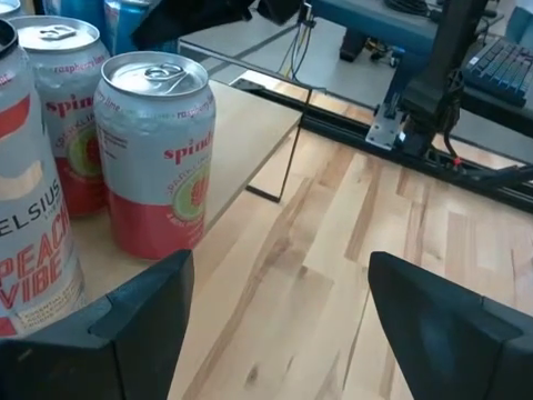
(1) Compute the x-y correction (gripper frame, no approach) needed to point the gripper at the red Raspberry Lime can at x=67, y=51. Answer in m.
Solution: The gripper should go 0.108 m to the left and 0.067 m up.
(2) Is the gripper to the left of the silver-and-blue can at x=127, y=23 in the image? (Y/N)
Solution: N
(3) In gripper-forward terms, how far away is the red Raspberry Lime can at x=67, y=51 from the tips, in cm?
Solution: It's 11.1 cm.
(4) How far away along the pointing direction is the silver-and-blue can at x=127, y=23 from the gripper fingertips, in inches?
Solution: 6.7 in in the pointing direction.
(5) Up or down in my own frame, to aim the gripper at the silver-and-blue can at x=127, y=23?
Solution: For pointing at the silver-and-blue can at x=127, y=23, the required vertical shift in gripper coordinates is up.
